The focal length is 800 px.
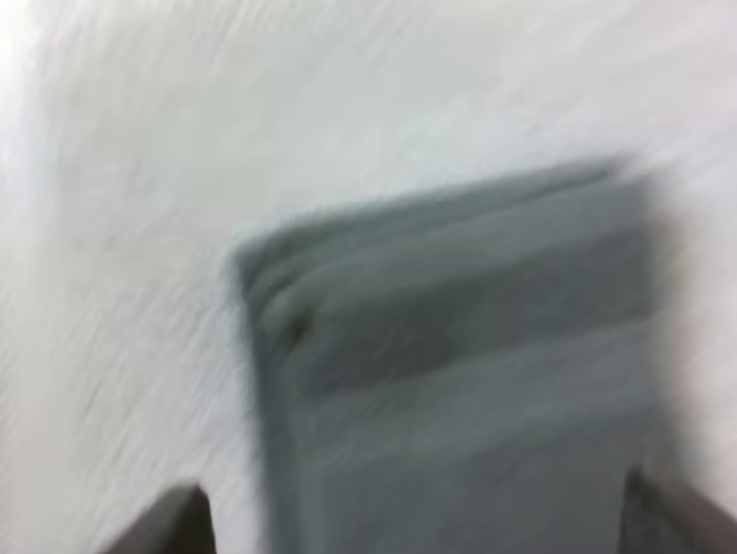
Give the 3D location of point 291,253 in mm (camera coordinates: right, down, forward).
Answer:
(-24, -7, 248)

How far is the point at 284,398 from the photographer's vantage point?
252 millimetres

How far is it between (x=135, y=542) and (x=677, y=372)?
0.658ft

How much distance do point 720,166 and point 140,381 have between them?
0.19 meters

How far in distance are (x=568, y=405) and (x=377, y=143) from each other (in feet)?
0.32

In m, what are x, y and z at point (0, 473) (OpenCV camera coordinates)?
(-0.124, 0.066, 0.272)

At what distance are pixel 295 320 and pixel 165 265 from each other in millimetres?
47

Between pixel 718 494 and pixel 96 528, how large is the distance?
20.1 cm

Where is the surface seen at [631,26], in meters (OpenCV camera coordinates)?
(0.076, -0.072, 0.232)

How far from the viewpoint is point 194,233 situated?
10.04 inches

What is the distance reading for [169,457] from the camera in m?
0.27

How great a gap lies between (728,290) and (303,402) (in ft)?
0.44

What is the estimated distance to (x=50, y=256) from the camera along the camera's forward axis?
0.858 feet

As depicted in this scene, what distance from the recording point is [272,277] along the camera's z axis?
24.9 cm

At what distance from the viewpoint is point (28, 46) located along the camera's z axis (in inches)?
9.91

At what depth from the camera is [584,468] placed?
0.819 ft

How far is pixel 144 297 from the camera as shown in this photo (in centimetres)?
26.0

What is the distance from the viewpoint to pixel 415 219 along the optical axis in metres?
0.24
